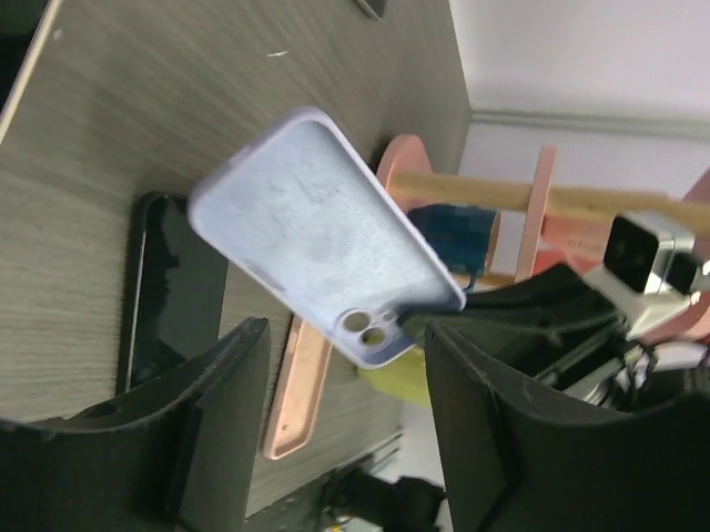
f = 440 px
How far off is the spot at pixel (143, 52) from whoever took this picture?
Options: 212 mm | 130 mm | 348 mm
212 mm

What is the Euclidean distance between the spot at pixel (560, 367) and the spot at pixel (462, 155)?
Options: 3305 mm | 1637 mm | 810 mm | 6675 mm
810 mm

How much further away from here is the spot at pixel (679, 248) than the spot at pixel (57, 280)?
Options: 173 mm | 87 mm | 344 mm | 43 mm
43 mm

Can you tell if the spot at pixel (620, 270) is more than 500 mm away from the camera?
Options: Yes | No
No

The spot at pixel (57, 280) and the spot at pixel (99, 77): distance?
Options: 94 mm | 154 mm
94 mm

